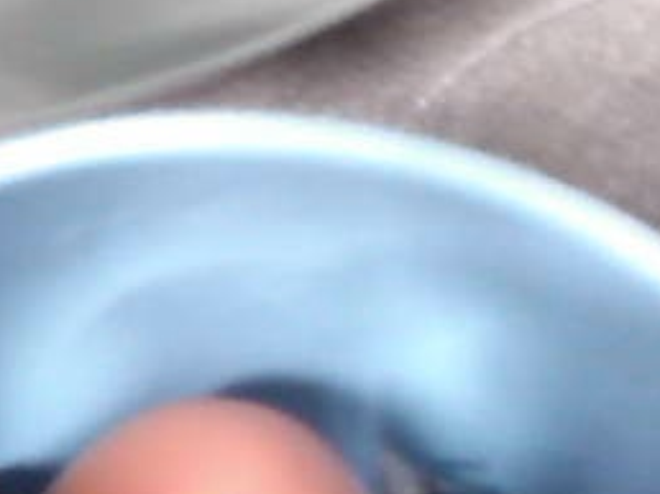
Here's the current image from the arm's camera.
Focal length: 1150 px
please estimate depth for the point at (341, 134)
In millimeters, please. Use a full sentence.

Looking through the camera, the point at (341, 134) is about 94mm away.

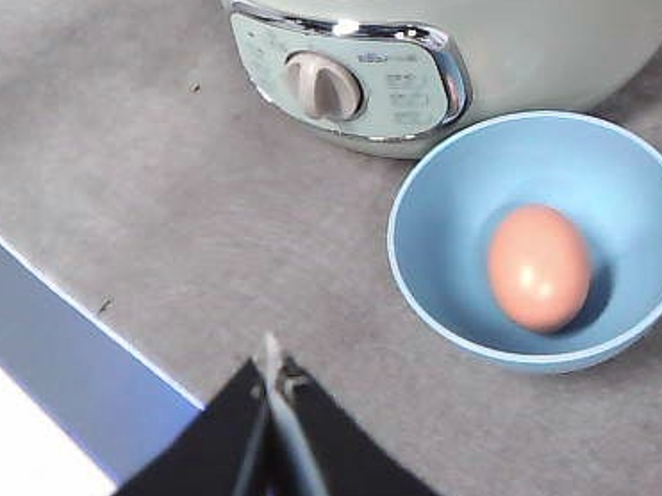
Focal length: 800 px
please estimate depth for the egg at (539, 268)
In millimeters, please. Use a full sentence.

Looking through the camera, the egg at (539, 268) is about 349mm away.

